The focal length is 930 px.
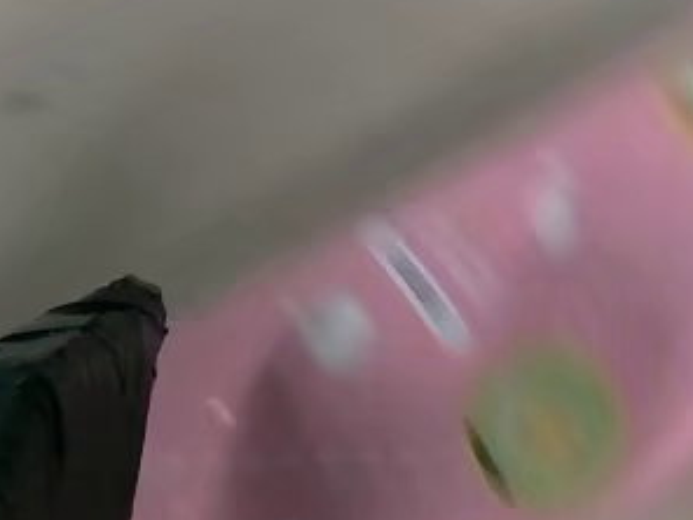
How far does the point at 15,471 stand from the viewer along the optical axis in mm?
66

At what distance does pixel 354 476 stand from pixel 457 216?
0.043m

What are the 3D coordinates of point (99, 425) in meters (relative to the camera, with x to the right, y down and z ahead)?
(-0.022, 0.015, 0.083)

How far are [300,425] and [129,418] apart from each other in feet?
0.113

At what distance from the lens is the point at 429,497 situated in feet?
0.394

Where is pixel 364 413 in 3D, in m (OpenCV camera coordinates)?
(0.003, 0.021, 0.125)

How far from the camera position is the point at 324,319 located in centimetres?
13.0

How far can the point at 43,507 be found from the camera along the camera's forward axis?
70 mm

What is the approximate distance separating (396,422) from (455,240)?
30mm

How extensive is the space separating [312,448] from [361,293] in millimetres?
23

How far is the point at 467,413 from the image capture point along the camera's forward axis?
0.411ft

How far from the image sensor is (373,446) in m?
0.123

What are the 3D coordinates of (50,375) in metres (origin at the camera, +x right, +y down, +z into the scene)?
(-0.024, 0.009, 0.075)

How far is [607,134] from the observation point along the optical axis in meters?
0.148

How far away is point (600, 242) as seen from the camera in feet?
0.454

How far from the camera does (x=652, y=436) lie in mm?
125

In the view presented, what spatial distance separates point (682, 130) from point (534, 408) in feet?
0.183
